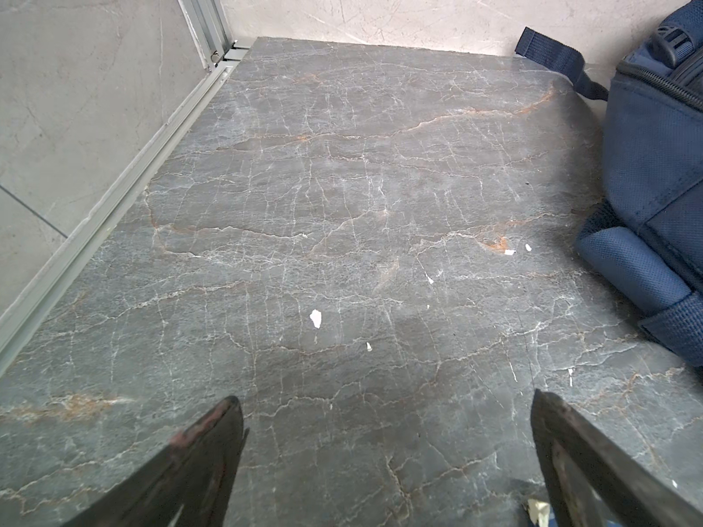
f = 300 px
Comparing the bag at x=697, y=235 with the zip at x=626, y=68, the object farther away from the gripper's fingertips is the zip.
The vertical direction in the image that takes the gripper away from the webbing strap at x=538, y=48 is down.
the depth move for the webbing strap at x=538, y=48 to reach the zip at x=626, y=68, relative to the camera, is closer
